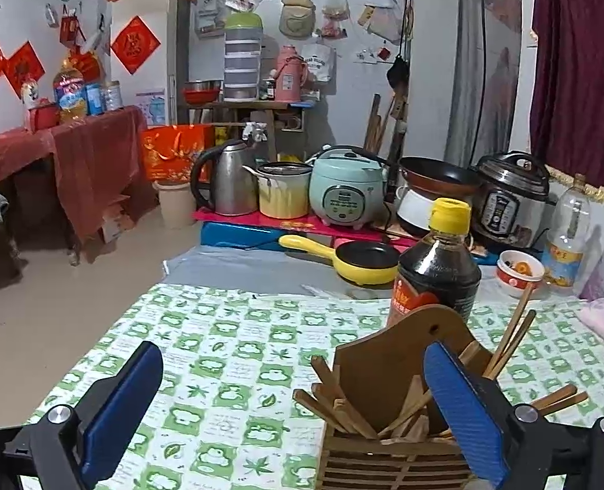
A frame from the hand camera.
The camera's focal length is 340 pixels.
How far does the camera sit from the surface at (153, 236)? Round it.
Answer: 1.9 m
How far does the camera sit from the surface at (201, 0)? Round it.
Answer: 2.0 m
How far does the camera sit from the surface at (108, 21)? Round it.
Answer: 2.0 m
